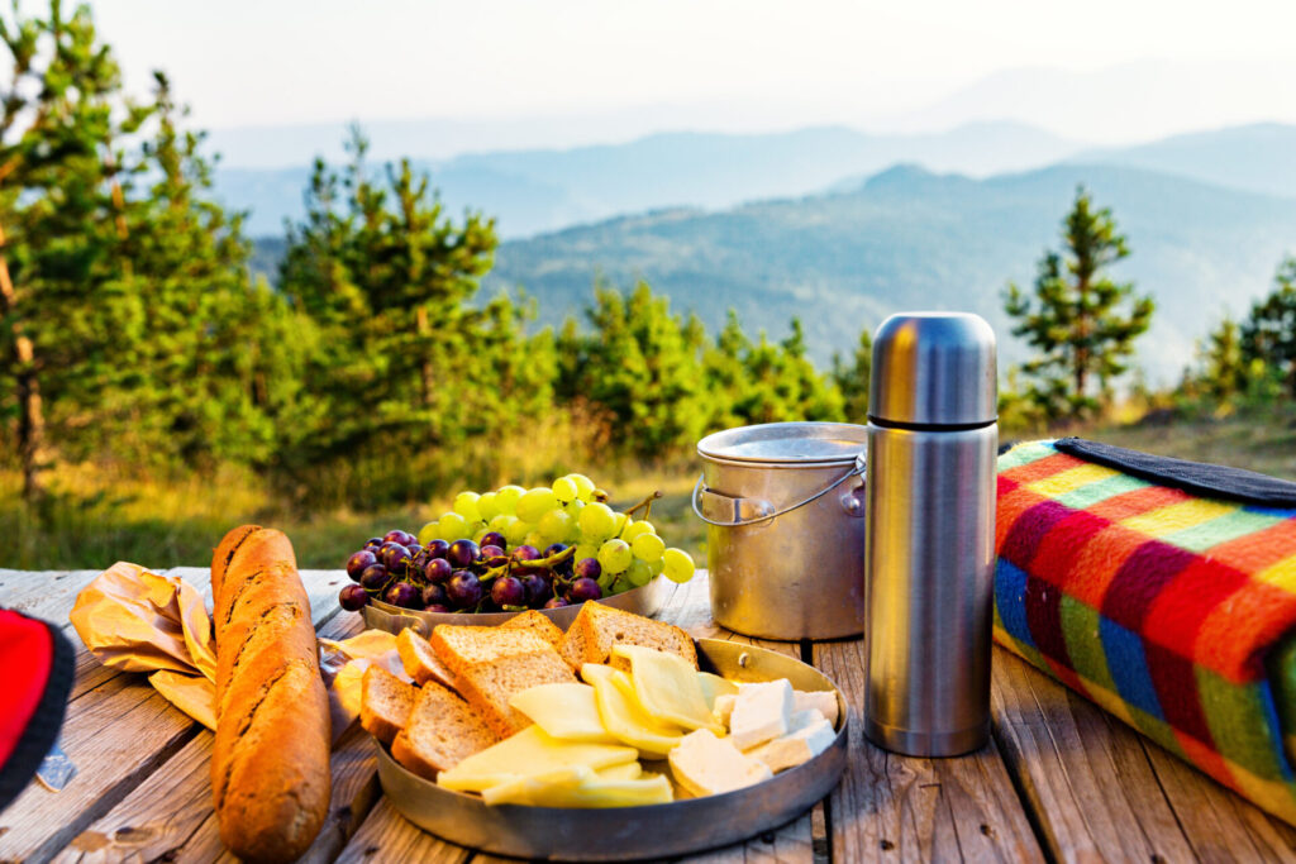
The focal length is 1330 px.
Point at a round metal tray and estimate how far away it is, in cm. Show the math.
Position in the image: (492, 617)
Endpoints: (366, 624), (671, 592)
Apparent size = √((671 - 366)² + (624 - 592)²) = 307 px
True size ≈ 19.9 cm
Distance = focal length × true size / apparent size = 1330 × 19.9 / 307 = 86.2 cm
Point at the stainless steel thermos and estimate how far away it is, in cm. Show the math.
Position in the image: (930, 534)
Endpoints: (927, 755), (934, 313)
Apparent size = √((934 - 927)² + (755 - 313)²) = 442 px
True size ≈ 22.0 cm
Distance = focal length × true size / apparent size = 1330 × 22.0 / 442 = 66.2 cm
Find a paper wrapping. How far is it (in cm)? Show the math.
Position in the image: (190, 647)
Endpoints: (72, 612), (408, 681)
Apparent size = √((408 - 72)² + (681 - 612)²) = 343 px
True size ≈ 21.1 cm
Distance = focal length × true size / apparent size = 1330 × 21.1 / 343 = 81.8 cm
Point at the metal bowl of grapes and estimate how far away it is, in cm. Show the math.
Position in the image: (517, 559)
Endpoints: (342, 588), (685, 552)
Apparent size = √((685 - 342)² + (588 - 552)²) = 345 px
True size ≈ 22.7 cm
Distance = focal length × true size / apparent size = 1330 × 22.7 / 345 = 87.5 cm
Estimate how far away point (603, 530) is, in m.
0.895
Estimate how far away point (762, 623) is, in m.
0.844
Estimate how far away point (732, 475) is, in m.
0.828
